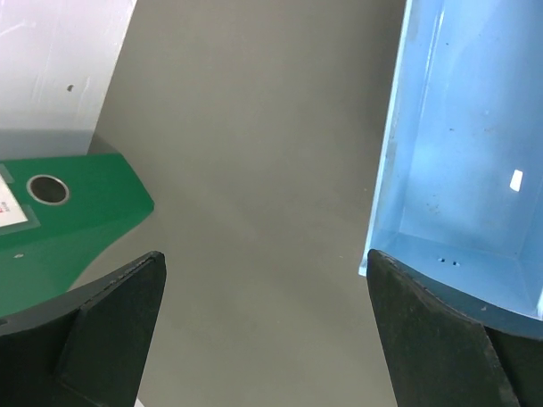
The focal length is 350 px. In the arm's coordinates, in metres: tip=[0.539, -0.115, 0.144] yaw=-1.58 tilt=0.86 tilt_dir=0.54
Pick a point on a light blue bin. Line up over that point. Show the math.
Light blue bin: at (456, 213)
Where the gripper would land: (351, 217)
Offset right in the picture: about 0.065 m
Offset up in the picture: about 0.009 m
Picture right, in the arm's axes = (cos(yaw), sin(yaw)) = (cos(-1.58), sin(-1.58)) = (-0.009, -1.000)
Picture up, in the arm's axes = (-sin(yaw), cos(yaw)) = (1.000, -0.009)
Move = offset right * picture right + offset up * picture up = 0.065 * (-0.009, -1.000) + 0.009 * (1.000, -0.009) = (0.008, -0.065) m
Goal = tip + move = (0.539, -0.115) + (0.008, -0.065) = (0.547, -0.180) m
Distance to move = sqrt(0.008^2 + (-0.065)^2) = 0.065 m
Lined up to begin with (within 0.02 m)? 0.065 >= 0.02, so no
